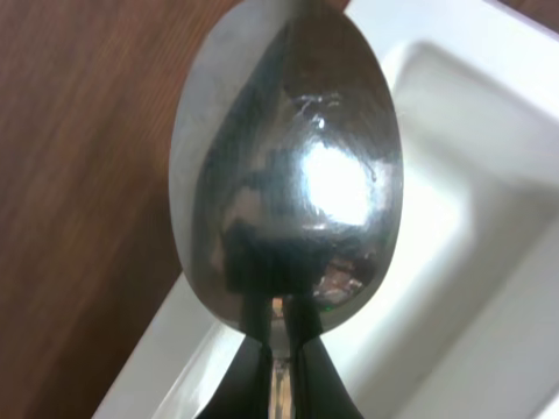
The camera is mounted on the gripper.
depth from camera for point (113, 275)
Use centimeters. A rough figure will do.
Maybe 19 cm.

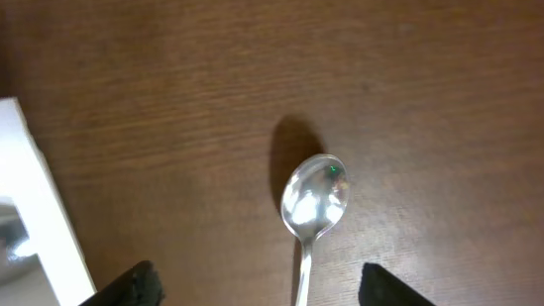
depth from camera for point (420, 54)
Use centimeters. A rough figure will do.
Maybe 19 cm.

